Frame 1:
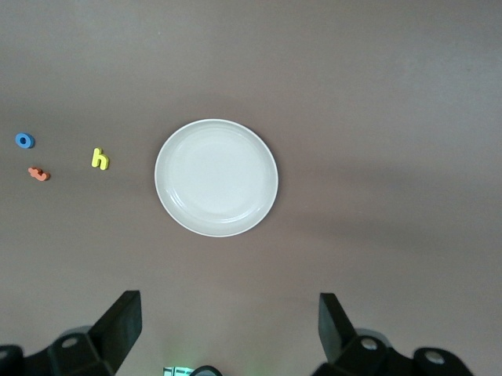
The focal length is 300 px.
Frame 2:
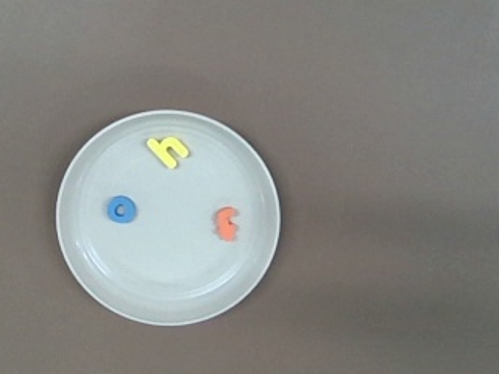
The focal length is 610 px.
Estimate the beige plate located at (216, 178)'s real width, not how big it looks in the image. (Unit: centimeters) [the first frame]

20.0

